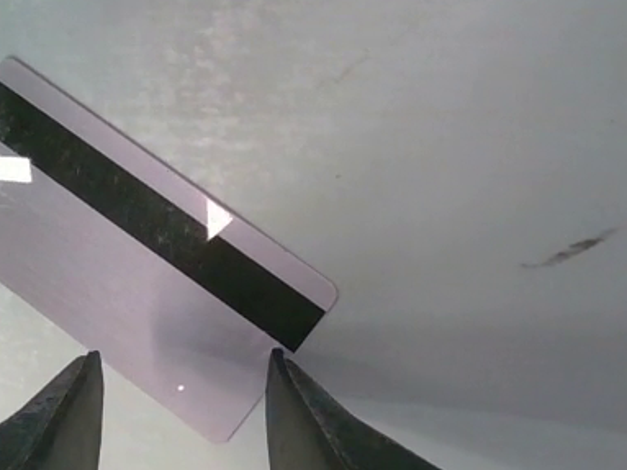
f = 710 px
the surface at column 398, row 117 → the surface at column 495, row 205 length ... 22 mm
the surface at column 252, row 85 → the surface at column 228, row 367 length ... 62 mm
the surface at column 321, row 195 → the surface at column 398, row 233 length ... 16 mm
